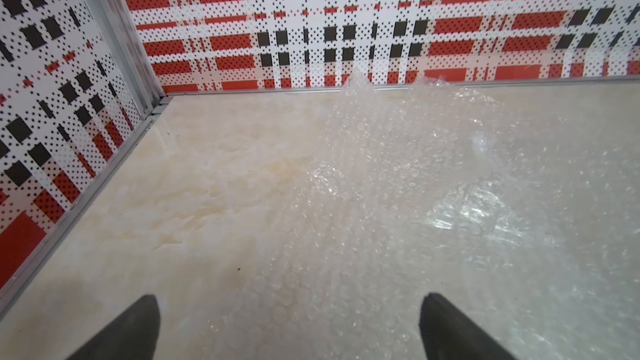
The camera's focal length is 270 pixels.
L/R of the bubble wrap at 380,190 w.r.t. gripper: right
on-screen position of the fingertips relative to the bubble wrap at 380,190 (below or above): below
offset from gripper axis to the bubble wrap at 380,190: 9 cm right / 6 cm down
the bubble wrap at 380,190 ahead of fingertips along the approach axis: 17 cm
